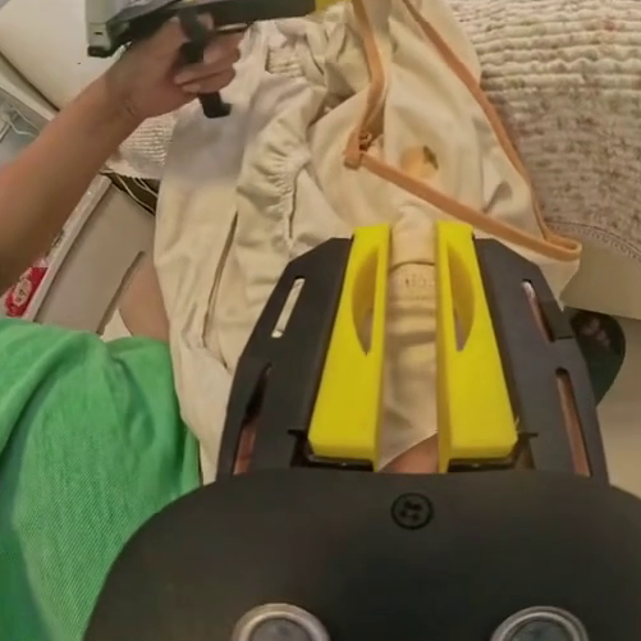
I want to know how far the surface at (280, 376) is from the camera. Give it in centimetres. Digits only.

7.8

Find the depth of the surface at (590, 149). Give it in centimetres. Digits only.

19.6

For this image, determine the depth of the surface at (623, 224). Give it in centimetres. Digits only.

22.4

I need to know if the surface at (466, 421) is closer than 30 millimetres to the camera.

nope

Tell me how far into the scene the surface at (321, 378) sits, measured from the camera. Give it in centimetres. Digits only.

7.7

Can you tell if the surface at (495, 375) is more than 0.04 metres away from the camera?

yep

